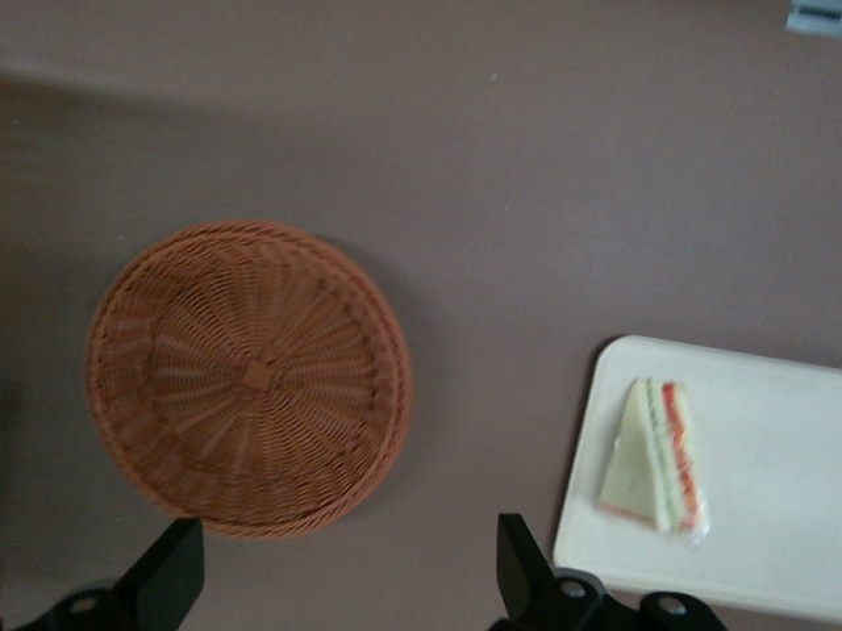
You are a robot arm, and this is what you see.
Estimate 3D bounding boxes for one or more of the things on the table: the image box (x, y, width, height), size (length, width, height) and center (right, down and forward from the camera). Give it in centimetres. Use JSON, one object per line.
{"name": "brown wicker basket", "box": [87, 221, 325, 317], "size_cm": [28.3, 28.1, 5.8], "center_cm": [-15.4, 6.1, 47.8]}

